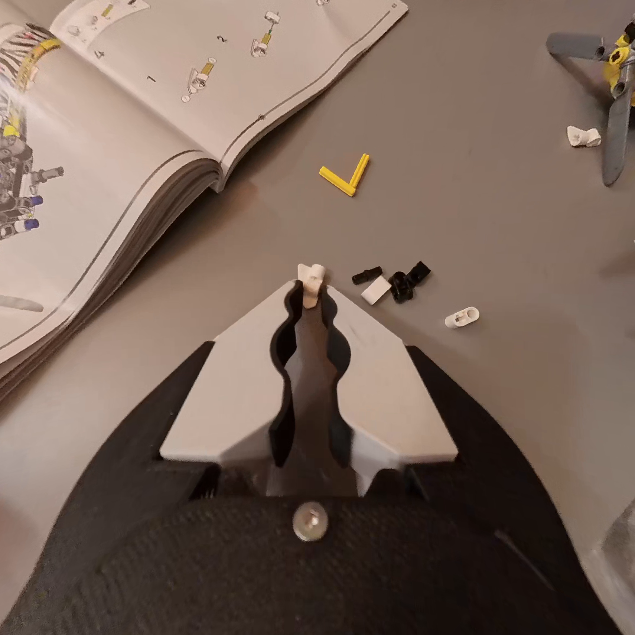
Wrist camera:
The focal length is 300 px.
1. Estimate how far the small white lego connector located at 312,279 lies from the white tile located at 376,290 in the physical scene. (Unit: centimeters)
Approximately 3.3 centimetres.
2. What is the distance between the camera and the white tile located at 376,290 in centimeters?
The white tile located at 376,290 sits about 15.3 centimetres away.
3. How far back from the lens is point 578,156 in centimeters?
Maybe 19.6 centimetres.
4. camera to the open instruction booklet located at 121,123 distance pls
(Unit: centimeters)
I'd say 13.1 centimetres.
